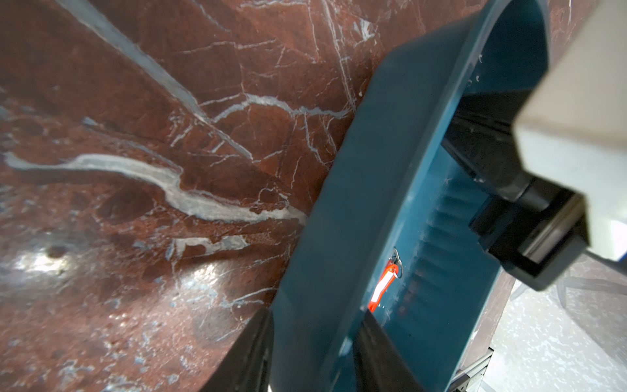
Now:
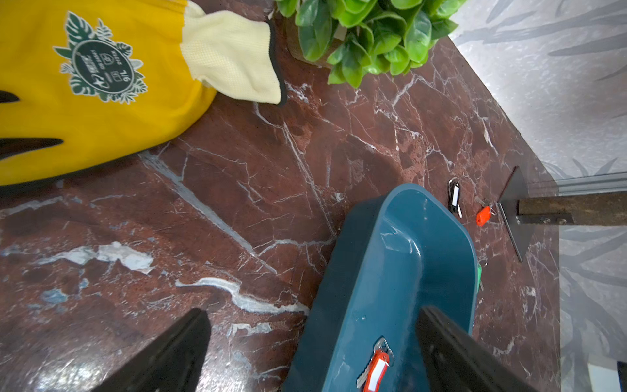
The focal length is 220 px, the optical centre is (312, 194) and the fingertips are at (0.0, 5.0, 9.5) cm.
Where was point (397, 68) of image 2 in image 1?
out of view
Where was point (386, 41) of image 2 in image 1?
out of view
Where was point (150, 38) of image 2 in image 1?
out of view
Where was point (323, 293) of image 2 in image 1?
[333, 191]
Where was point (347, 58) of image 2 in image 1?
out of view
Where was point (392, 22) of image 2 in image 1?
out of view
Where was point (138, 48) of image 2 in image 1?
out of view
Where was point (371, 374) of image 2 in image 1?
[376, 286]
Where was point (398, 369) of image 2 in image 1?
[404, 280]
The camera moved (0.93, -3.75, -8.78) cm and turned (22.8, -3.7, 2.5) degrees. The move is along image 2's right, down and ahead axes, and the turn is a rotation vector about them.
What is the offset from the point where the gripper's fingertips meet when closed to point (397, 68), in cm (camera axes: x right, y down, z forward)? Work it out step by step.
In image 1: out of view, so can't triangulate
Depth by eye ≈ 16.2 cm
Right of the camera ≈ 6.3 cm
Down from the camera ≈ -8.7 cm
From the fingertips = (right, down, depth) - fingertips = (6.3, -8.7, 16.2) - (0.0, 5.0, 9.5) = (6.3, -13.7, 6.7) cm
Between the fingers? no
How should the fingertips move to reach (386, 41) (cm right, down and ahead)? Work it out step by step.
In image 1: out of view, so can't triangulate
Depth by eye ≈ 13.3 cm
Right of the camera ≈ 4.5 cm
Down from the camera ≈ -8.7 cm
From the fingertips = (right, down, depth) - fingertips = (4.5, -8.7, 13.3) - (0.0, 5.0, 9.5) = (4.5, -13.7, 3.8) cm
Between the fingers? no
